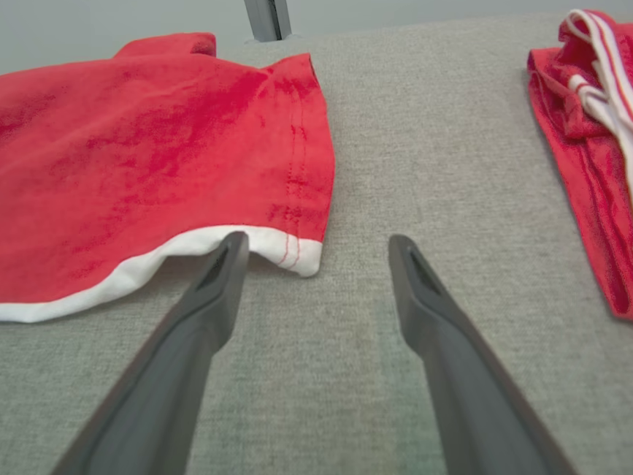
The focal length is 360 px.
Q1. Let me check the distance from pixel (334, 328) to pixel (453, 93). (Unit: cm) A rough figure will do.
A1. 16 cm

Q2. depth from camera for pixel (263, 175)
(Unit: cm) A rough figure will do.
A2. 15 cm

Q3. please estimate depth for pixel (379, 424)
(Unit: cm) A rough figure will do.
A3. 11 cm

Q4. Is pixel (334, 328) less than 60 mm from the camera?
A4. no

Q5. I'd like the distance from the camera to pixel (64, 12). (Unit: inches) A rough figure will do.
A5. 22 in

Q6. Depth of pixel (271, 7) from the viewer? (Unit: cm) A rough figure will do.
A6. 55 cm

